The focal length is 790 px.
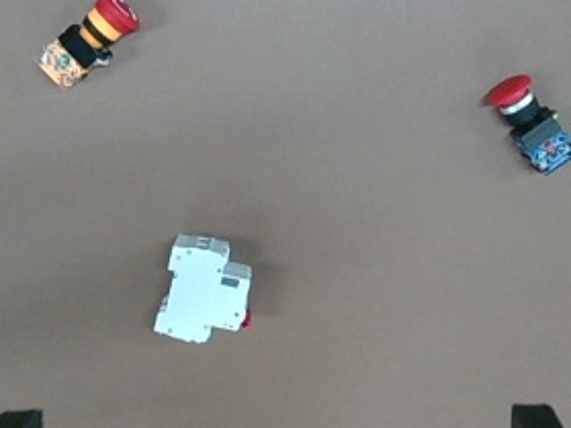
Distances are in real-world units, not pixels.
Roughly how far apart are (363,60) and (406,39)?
0.126ft

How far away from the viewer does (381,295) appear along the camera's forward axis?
2.240 feet

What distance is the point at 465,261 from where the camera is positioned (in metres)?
0.675

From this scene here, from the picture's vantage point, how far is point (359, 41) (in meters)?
0.627

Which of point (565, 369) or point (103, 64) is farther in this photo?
point (565, 369)

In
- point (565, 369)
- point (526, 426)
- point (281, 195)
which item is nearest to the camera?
point (526, 426)

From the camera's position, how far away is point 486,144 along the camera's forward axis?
64.9 centimetres

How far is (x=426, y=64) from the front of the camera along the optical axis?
0.631 metres

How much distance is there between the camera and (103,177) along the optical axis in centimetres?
65.4

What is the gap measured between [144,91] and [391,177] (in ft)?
0.700

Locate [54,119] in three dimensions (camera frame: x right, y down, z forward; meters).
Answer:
(-0.185, -0.076, 0.642)

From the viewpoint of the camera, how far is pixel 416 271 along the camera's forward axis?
2.223ft

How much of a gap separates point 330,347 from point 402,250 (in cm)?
10.4

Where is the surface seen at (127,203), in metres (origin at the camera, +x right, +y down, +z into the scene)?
(-0.128, -0.010, 0.660)

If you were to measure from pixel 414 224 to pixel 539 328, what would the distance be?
147 millimetres

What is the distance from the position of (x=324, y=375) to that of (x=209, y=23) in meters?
0.315

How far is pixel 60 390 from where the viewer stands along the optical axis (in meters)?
0.702

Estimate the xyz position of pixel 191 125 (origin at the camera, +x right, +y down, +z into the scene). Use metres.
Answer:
(-0.076, -0.072, 0.644)

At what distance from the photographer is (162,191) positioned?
65.8 centimetres

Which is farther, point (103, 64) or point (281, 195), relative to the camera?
point (281, 195)

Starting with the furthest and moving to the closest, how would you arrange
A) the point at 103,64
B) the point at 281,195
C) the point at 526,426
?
the point at 281,195 → the point at 103,64 → the point at 526,426

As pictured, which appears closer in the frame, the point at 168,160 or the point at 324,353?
the point at 168,160
